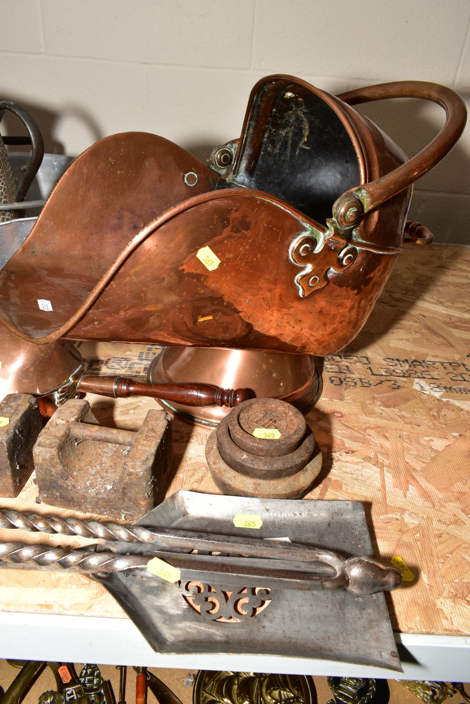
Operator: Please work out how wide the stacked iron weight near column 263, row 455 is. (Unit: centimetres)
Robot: It measures about 12.1 cm.
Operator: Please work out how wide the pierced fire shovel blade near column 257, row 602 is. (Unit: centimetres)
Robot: It measures about 14.6 cm.
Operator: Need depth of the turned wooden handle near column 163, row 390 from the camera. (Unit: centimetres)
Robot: Around 79.5 cm.
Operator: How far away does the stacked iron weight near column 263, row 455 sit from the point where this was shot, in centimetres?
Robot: Around 70.4 cm.
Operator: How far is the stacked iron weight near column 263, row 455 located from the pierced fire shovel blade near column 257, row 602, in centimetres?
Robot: 14.4 cm or so.
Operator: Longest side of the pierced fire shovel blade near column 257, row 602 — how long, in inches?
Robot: I make the pierced fire shovel blade near column 257, row 602 about 10.7 in.
